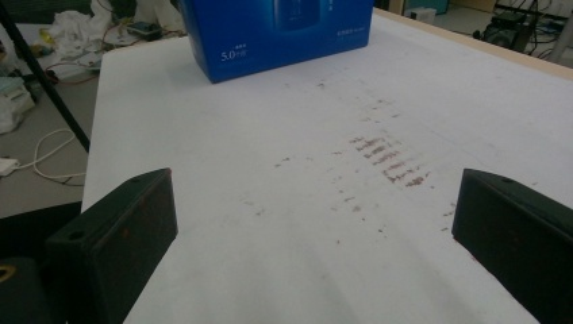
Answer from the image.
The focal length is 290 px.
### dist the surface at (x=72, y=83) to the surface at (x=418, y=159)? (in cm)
about 275.5 centimeters

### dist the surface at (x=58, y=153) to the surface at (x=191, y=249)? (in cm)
about 174.7 centimeters

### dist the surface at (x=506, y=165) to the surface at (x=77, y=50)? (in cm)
about 313.5 centimeters

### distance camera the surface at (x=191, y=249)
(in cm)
about 22.1 centimeters

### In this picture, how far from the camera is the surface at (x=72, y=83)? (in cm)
about 227.2 centimeters

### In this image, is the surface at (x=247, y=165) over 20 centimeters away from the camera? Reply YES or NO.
YES

